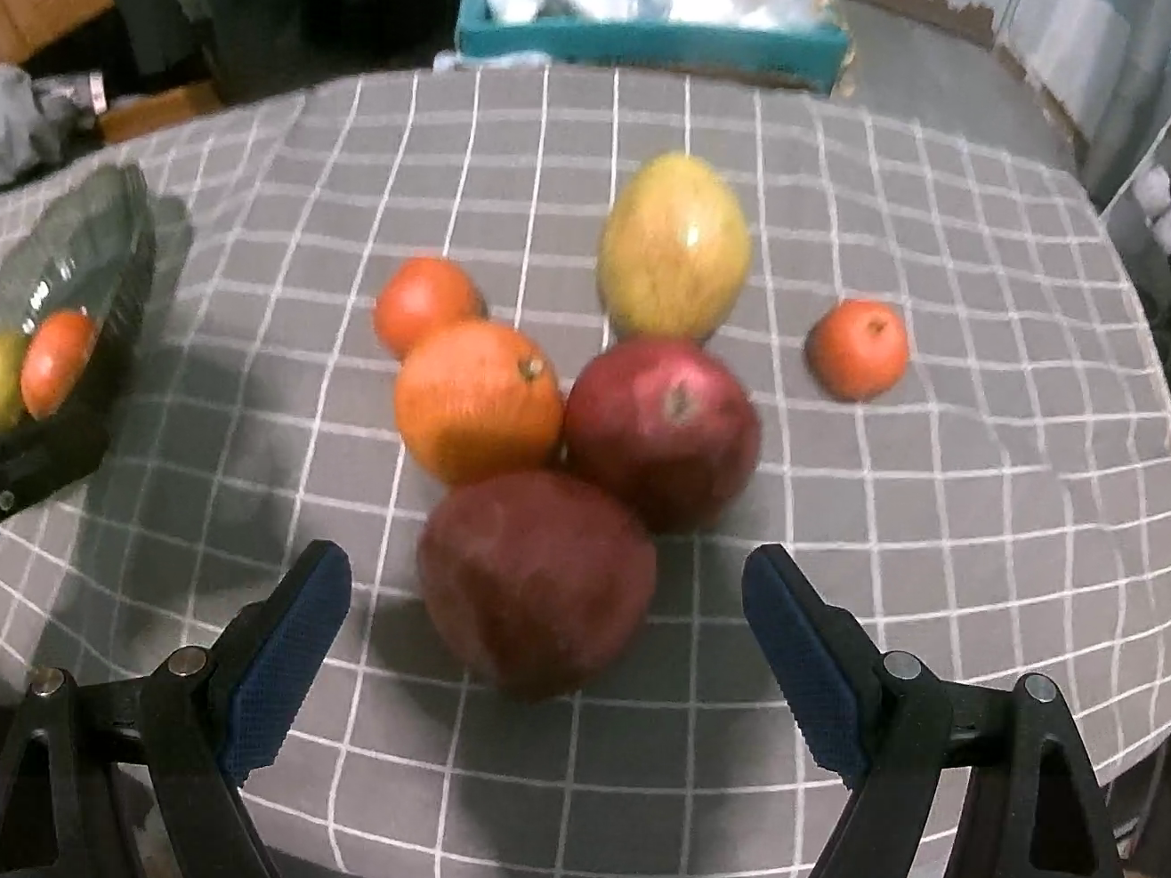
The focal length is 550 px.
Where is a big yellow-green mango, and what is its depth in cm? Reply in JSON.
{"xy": [674, 245], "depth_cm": 19.3}
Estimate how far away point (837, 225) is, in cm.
25.7
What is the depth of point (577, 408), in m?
0.18
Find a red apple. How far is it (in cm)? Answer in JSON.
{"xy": [662, 432], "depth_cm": 16.7}
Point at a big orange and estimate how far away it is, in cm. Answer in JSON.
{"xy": [478, 401], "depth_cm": 17.4}
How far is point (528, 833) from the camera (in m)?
0.14
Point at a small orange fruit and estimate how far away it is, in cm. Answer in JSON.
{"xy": [858, 348], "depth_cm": 20.0}
